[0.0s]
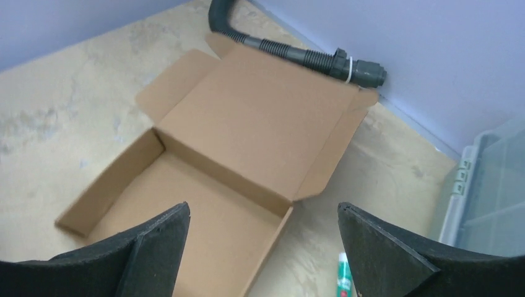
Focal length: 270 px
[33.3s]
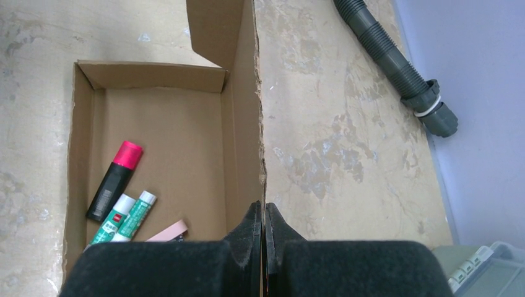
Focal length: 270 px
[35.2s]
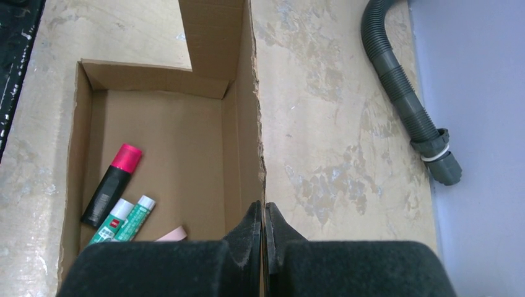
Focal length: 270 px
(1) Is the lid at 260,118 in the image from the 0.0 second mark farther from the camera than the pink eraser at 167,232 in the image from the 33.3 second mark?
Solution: Yes.
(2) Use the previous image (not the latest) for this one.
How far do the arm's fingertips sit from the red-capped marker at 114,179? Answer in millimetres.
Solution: 264 mm.
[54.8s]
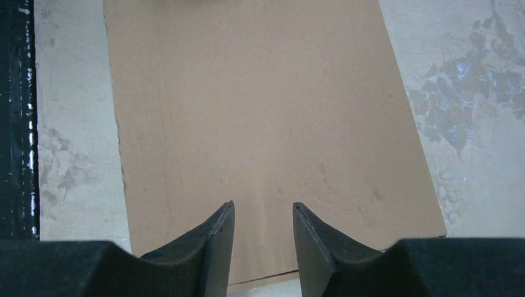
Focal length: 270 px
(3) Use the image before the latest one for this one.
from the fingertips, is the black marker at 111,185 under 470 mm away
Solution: Yes.
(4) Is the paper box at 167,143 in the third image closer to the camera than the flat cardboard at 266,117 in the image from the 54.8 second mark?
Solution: No.
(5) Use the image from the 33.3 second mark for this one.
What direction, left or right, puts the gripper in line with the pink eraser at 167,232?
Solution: Left.
